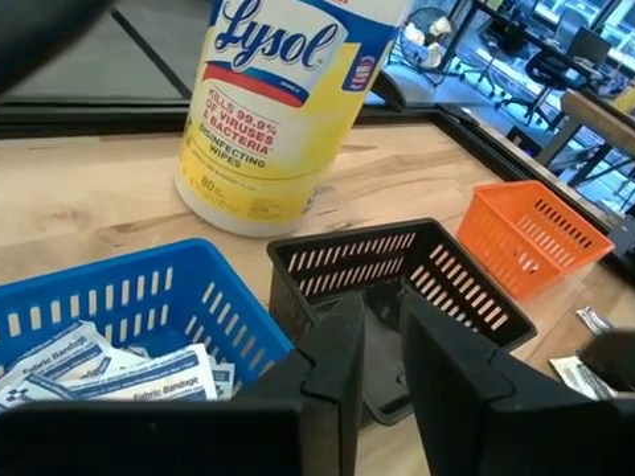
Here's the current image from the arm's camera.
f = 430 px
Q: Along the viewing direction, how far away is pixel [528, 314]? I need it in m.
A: ~0.395 metres
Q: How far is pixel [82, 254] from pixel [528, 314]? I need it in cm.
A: ~37.0 centimetres
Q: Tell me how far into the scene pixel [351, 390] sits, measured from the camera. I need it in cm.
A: ~6.7 centimetres
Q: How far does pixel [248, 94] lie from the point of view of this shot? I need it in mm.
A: ~254 millimetres
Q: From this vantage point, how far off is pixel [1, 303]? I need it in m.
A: ~0.166 metres
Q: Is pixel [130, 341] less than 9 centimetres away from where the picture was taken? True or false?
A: False
